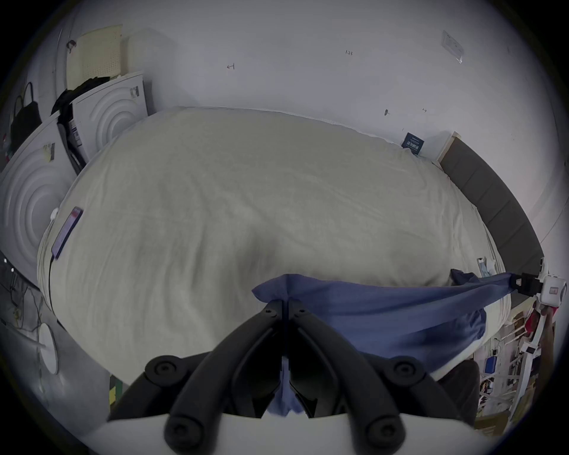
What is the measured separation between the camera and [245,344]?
0.059 metres

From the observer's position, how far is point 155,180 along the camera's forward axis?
326mm

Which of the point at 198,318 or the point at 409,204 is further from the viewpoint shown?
the point at 409,204

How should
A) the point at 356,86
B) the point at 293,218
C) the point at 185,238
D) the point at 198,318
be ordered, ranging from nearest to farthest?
the point at 198,318, the point at 185,238, the point at 293,218, the point at 356,86

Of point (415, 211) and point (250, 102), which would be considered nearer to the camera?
point (415, 211)

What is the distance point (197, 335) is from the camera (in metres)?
0.176

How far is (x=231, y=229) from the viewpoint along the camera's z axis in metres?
0.284

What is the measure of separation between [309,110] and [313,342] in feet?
3.682

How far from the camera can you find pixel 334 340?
0.203 feet

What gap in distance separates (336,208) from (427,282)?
0.279 m

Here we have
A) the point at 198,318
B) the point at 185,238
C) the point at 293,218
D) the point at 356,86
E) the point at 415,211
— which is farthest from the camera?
the point at 356,86

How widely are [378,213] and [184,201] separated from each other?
439 millimetres

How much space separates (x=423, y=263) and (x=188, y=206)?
1.757 feet

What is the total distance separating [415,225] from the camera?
37.6 cm

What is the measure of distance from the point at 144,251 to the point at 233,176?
0.247m

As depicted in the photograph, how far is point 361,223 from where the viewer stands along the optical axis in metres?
0.342

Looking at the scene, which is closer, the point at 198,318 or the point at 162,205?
the point at 198,318

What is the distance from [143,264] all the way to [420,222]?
66.2 cm

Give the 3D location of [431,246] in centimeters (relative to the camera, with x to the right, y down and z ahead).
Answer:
(39.6, 5.0, 34.2)

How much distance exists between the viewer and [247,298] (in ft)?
0.726

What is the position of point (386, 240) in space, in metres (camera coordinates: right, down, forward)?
(0.222, 0.026, 0.327)

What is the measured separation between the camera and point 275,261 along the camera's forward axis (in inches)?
10.32

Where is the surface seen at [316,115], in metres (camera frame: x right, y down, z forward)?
(0.195, -0.700, 0.883)
